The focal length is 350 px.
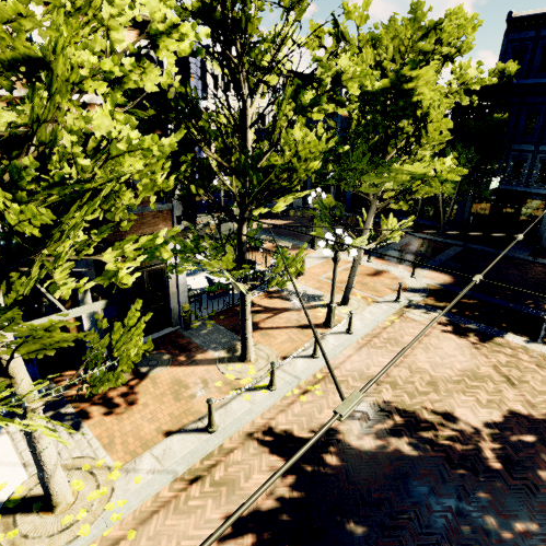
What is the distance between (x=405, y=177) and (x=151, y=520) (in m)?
10.6

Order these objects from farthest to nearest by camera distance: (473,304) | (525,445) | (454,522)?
(473,304) > (525,445) > (454,522)

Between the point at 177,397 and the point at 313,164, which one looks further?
the point at 177,397

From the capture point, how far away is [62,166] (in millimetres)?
5434

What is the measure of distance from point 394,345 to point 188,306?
23.4 feet

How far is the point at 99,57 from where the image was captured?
4.98m

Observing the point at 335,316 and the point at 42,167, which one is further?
the point at 335,316

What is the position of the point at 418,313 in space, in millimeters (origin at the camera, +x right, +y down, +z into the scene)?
(5955, 1646, 14111)

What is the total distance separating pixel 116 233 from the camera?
996cm

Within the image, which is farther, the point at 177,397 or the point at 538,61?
the point at 538,61

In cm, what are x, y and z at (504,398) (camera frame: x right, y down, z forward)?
(646, 350, 959)

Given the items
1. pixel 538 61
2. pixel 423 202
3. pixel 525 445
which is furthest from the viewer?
pixel 423 202

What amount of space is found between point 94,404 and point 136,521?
339 cm

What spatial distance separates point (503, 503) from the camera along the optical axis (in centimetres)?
683

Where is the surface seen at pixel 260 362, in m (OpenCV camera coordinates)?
(-0.34, 2.69, 10.62)

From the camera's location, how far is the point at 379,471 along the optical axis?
7.47m

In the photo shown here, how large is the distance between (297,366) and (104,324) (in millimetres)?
6385

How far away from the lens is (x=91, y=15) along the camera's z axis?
13.6 feet

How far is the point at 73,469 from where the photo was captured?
724 centimetres

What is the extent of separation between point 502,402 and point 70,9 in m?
12.1

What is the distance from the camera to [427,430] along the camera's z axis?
27.9 ft

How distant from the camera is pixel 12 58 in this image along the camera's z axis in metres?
3.33

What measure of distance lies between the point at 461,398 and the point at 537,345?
5003 millimetres
